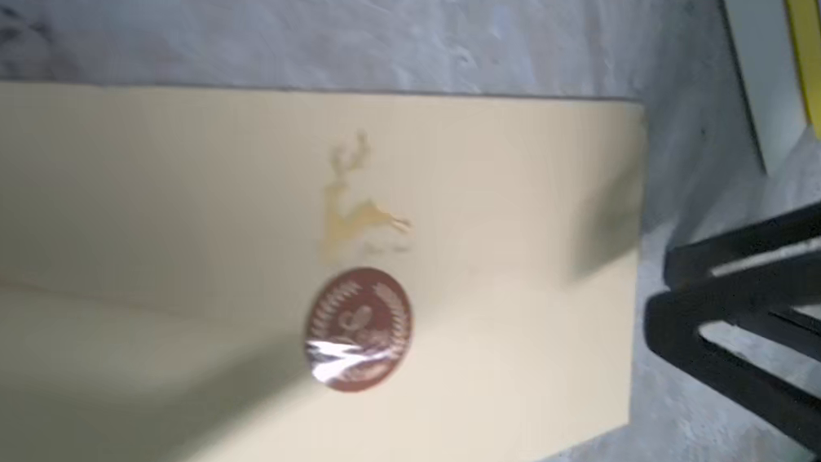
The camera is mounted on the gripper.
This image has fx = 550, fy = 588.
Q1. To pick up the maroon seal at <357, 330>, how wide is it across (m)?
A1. 0.029

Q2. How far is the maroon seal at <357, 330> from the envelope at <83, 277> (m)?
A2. 0.061

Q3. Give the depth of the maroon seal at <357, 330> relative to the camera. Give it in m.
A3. 0.141

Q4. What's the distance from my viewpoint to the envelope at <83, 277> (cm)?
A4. 10.6

